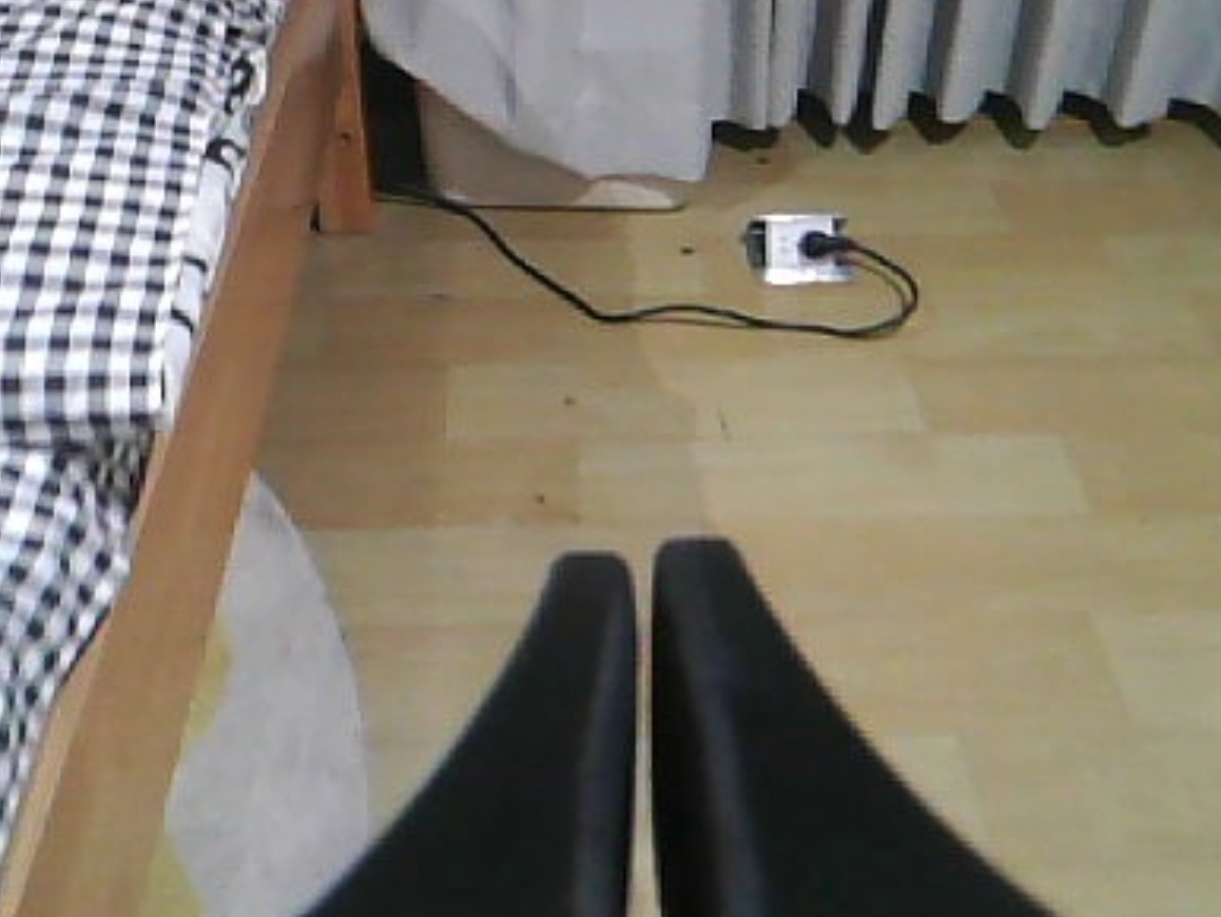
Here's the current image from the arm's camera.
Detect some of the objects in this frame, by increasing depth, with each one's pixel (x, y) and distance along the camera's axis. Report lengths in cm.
black power cable: [817, 245], 189.7 cm
white power socket box: [770, 241], 190.3 cm

